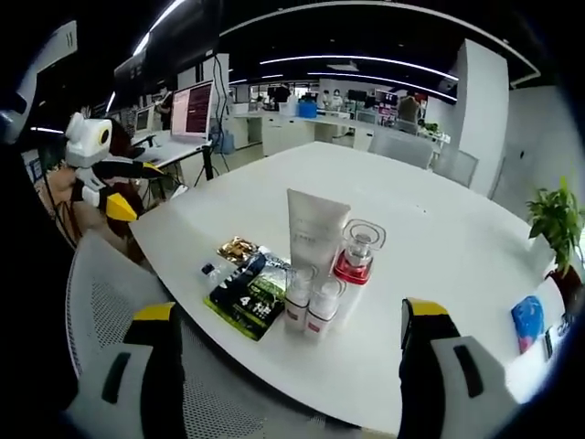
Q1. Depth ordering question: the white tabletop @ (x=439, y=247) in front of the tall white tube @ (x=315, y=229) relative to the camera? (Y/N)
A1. N

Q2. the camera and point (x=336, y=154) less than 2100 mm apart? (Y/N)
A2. Y

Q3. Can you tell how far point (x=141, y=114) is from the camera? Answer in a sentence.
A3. Point (x=141, y=114) appears at a camera distance of 1025 mm.

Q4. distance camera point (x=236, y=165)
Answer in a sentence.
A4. Point (x=236, y=165) appears at a camera distance of 2911 mm.

